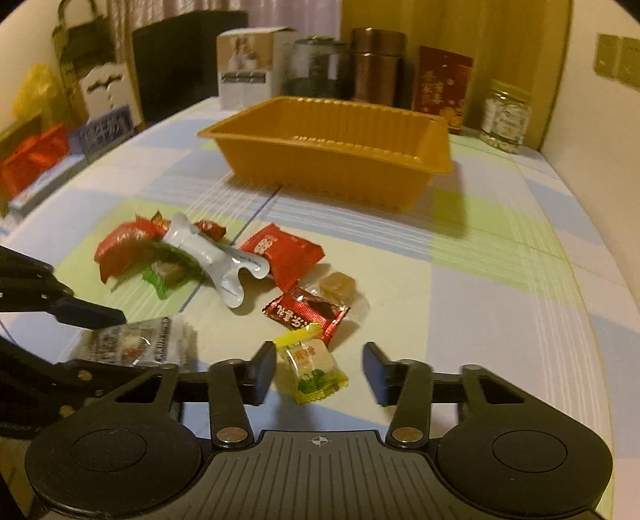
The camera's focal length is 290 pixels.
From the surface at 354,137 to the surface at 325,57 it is 22 cm.
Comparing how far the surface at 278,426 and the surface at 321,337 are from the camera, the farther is the surface at 321,337.
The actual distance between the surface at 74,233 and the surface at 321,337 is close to 31 cm.
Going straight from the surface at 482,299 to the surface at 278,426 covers 18 cm.
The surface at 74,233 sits 26 cm from the camera.
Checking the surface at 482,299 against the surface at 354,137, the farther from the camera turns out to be the surface at 354,137.
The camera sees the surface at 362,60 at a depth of 45 cm.
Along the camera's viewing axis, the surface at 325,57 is 46 cm out.
